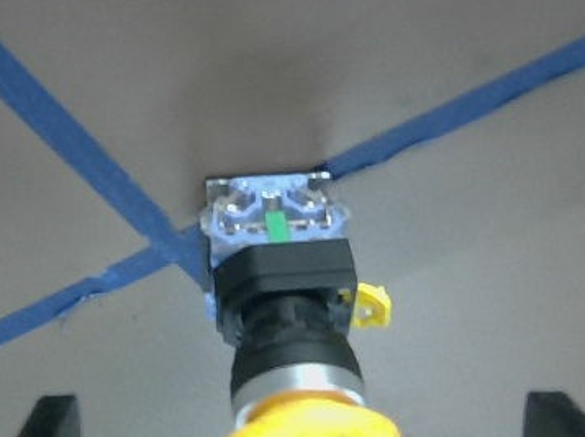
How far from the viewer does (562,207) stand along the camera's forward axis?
0.22 m

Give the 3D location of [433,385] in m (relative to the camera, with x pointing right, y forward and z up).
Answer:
(0.051, 0.284, -0.061)

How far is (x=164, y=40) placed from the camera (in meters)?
0.17

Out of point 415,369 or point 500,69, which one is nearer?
point 500,69

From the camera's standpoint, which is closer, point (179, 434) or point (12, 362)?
point (12, 362)

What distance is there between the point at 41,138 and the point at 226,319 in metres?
0.06

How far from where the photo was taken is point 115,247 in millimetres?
210

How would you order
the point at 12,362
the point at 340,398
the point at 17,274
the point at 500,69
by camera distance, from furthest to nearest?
the point at 12,362 > the point at 17,274 > the point at 500,69 > the point at 340,398

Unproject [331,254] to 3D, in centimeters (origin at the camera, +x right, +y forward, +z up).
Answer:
(0.9, 17.7, -0.8)

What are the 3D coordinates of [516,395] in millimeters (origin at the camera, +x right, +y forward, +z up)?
(85, 296, -67)

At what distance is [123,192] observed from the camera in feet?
0.65

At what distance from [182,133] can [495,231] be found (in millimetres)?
99

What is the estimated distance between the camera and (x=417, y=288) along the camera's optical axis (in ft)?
0.79

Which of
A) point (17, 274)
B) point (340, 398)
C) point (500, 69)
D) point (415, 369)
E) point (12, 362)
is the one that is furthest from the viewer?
point (415, 369)

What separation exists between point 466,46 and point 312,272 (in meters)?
0.06

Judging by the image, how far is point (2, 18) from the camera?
0.16 meters

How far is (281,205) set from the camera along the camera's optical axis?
0.618 ft

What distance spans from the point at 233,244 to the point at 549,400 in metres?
0.08

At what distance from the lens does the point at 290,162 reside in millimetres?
197

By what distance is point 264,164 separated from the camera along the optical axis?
0.20 m

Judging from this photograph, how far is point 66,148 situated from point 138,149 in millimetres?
17

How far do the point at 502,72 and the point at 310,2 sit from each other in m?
0.05

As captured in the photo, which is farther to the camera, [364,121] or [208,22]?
[364,121]
